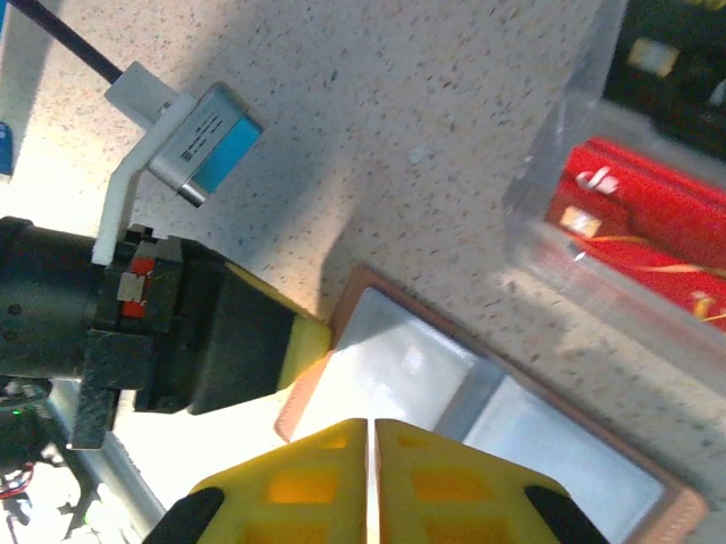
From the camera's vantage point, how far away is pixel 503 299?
18.1 centimetres

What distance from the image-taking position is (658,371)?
6.06 inches

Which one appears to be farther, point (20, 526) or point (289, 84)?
point (20, 526)

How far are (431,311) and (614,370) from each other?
7.3 cm

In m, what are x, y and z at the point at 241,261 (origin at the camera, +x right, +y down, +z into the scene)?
(-0.072, -0.009, 0.258)

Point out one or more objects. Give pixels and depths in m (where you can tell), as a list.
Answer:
- pockets (408, 363): 0.191 m
- red credit cards (635, 221): 0.125 m
- clear plastic tray (567, 243)

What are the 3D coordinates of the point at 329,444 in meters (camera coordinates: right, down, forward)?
(-0.006, 0.030, 0.078)

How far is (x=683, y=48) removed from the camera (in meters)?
0.109

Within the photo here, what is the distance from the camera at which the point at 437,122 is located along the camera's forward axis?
0.194m

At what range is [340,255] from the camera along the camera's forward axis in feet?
0.729

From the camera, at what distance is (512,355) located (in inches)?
7.09

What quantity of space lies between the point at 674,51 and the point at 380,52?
130 mm

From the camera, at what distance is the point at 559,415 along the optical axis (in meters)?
0.163

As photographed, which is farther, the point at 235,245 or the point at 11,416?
the point at 11,416

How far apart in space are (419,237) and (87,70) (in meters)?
0.311

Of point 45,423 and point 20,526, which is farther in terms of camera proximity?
point 20,526

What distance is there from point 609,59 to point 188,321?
16.4cm

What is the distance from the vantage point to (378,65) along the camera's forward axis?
209mm
